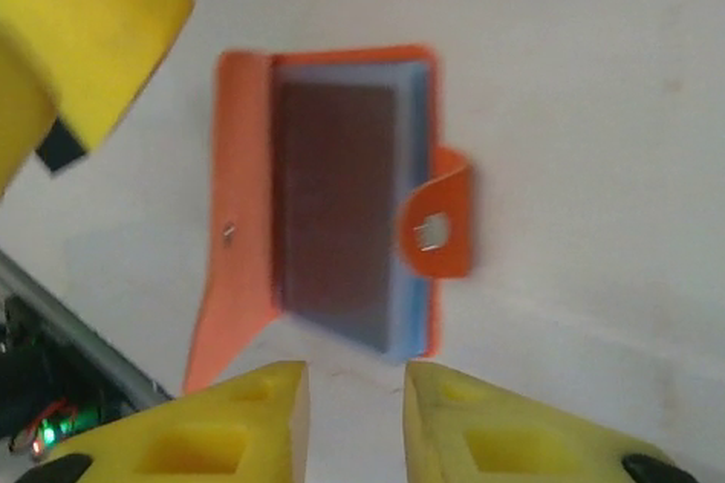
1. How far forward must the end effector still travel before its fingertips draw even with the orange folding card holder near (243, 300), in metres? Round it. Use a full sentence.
In the gripper's forward direction, the gap from the tips to the orange folding card holder near (243, 300) measures 0.11 metres.
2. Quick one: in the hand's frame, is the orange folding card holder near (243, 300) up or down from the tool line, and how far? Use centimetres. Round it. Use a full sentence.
The TCP, moving up or down in the tool frame to center on the orange folding card holder near (243, 300), needs to go 7 centimetres down.
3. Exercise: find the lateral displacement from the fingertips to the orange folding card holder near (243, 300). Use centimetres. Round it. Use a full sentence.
The side-to-side move that centers the gripper on the orange folding card holder near (243, 300) is 4 centimetres to the left.
